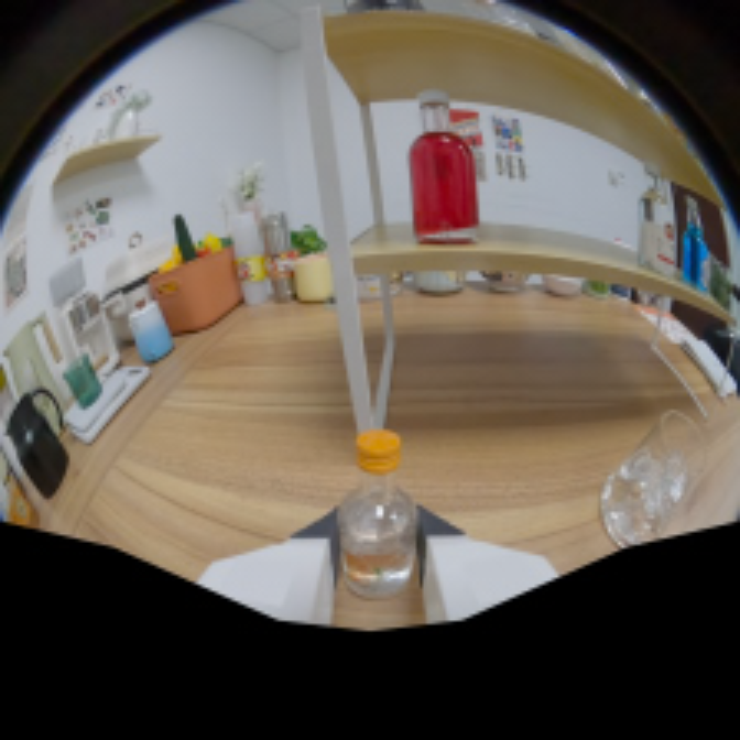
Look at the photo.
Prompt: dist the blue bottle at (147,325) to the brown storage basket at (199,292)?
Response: 13.2 centimeters

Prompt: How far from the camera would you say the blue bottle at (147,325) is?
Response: 41.2 centimeters

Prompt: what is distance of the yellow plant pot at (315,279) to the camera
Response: 54.3 centimeters

